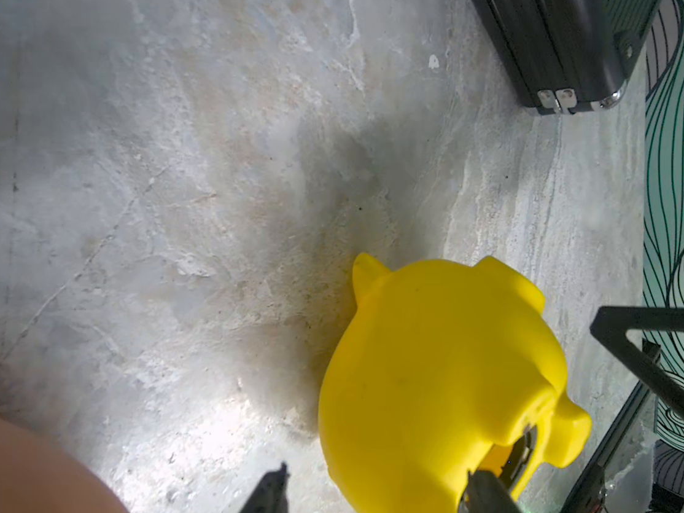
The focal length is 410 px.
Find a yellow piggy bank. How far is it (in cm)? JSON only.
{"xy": [444, 399], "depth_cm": 14.6}
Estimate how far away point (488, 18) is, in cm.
24.7
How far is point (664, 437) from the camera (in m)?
0.68
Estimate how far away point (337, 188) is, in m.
0.20
